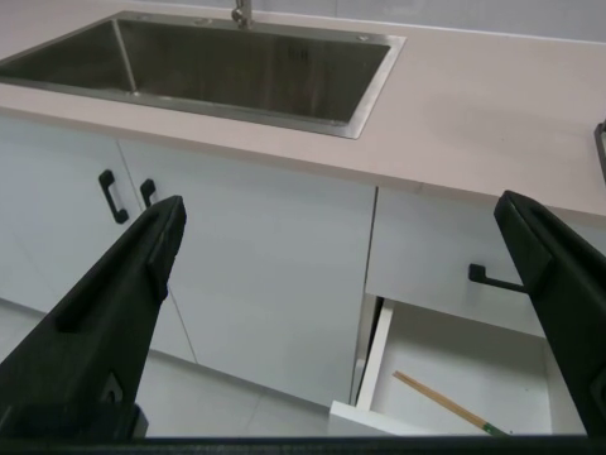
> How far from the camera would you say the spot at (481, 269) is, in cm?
About 52.9 cm.
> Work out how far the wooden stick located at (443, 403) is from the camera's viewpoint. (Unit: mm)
684 mm from the camera.
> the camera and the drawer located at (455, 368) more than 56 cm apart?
Yes
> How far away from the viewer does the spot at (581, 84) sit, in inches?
26.4 in.
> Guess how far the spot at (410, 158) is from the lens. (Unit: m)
Looks like 0.497 m.
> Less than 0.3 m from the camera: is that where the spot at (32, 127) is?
No
